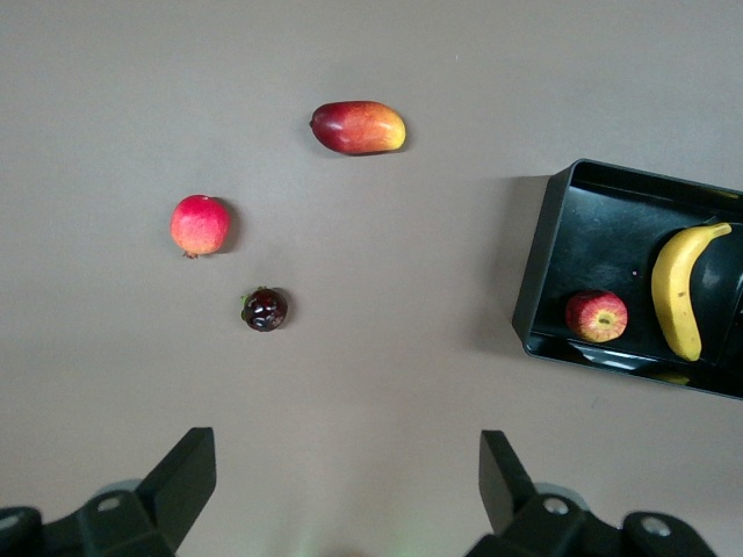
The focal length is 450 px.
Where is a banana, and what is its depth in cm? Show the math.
Pixel: (679, 290)
Opposite edges: (668, 344), (698, 227)
Size in the image = sqrt((698 - 668)**2 + (344 - 227)**2) = 121 px
True size ~ 16.3 cm
Distance from the camera = focal length * true size / size in the image = 450 * 16.3 / 121 = 60.6 cm
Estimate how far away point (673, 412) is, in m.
0.66
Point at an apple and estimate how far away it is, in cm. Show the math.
Pixel: (597, 316)
Opposite edges: (597, 290), (597, 342)
Size in the image = 342 - 290 = 52 px
True size ~ 6.8 cm
Distance from the camera = focal length * true size / size in the image = 450 * 6.8 / 52 = 58.8 cm
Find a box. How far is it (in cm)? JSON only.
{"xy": [538, 279], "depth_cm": 55.9}
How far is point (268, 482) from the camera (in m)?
0.71
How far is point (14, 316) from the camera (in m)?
0.68
